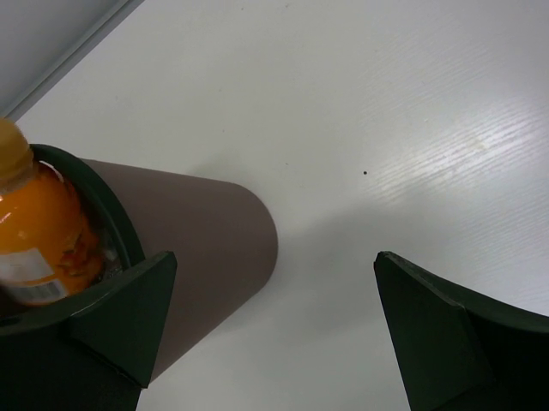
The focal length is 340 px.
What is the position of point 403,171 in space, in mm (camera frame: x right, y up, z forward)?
(129, 40, 355)

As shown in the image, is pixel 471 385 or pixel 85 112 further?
pixel 85 112

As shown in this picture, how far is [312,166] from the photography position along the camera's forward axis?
391 millimetres

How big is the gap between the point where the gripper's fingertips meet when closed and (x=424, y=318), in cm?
6.7

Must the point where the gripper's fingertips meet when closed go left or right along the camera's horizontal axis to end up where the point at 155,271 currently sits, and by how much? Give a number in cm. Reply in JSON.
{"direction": "left", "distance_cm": 4.4}

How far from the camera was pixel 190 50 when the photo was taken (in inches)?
17.50

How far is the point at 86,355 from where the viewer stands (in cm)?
8.1

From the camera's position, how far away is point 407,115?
35.0cm

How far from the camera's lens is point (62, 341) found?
7.2 cm

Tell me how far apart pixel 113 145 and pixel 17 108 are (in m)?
0.260

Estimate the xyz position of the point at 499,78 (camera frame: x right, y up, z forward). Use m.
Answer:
(0.209, 0.126, 0.319)

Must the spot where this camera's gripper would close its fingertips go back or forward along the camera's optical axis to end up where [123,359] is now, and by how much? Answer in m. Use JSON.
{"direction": "back", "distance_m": 0.049}

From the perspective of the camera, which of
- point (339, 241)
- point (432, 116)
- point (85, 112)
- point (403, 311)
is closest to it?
point (403, 311)

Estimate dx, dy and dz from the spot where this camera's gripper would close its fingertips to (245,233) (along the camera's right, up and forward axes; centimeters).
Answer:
(-3.1, -0.2, 18.2)

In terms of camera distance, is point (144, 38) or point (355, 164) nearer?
point (355, 164)

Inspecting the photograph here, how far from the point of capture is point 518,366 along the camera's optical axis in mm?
61

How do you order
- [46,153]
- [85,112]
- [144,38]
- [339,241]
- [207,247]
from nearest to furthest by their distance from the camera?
[46,153], [207,247], [339,241], [144,38], [85,112]

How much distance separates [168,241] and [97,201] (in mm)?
49

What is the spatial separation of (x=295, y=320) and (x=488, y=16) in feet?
1.243

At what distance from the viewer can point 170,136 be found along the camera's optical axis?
462 mm

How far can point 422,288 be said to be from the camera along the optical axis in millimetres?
101

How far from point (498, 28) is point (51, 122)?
2.074 ft

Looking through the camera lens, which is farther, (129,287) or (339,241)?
(339,241)

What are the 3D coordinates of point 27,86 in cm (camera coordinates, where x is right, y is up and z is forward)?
(-44.9, 21.9, 59.0)

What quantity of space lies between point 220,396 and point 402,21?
1.665 ft

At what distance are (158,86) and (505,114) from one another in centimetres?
42.0

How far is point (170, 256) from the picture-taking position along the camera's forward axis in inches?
5.59
